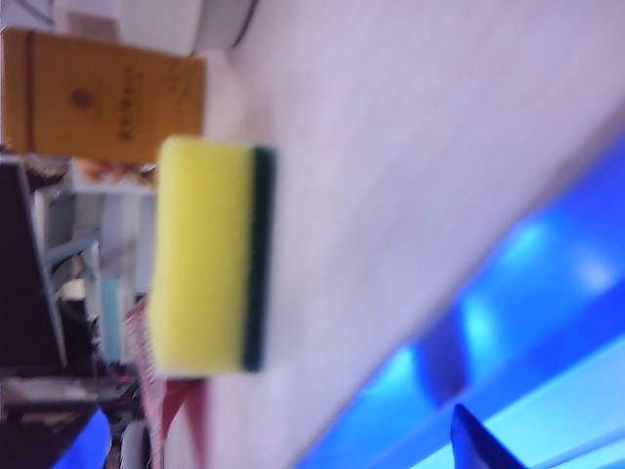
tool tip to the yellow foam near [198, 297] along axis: 1.6 in
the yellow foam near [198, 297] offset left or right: Left 1.1 in
